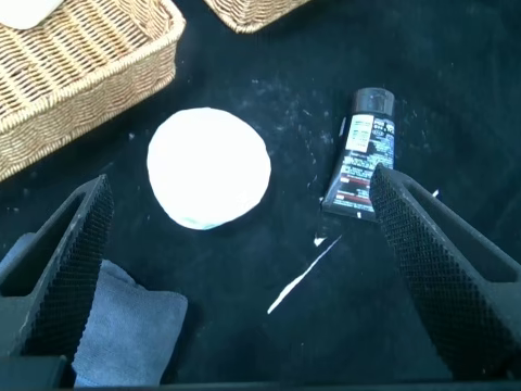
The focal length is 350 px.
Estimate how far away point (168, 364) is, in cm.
26.9
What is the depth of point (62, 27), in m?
0.34
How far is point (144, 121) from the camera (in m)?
0.34
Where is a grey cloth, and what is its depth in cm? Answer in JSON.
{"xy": [136, 315], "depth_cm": 23.6}
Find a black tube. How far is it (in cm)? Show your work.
Location: (367, 129)
Opposite edges: (350, 215), (382, 88)
Size in pixels = √((382 - 350)² + (215 - 88)²) = 131 px
Real size ≈ 12.9 cm
Depth = focal length × real size / size in pixels = 350 × 12.9 / 131 = 34.5 cm
